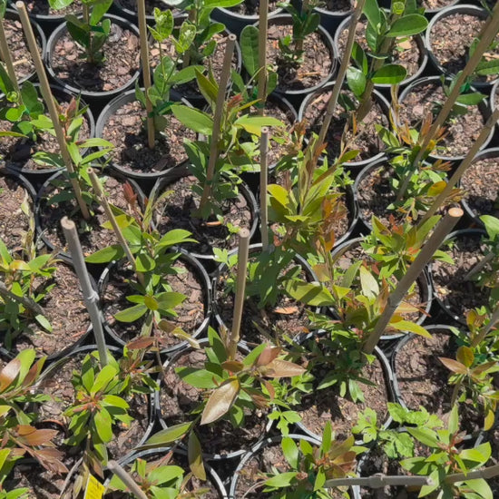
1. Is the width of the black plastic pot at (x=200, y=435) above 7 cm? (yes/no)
yes
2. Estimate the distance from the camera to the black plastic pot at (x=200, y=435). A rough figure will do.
107 cm
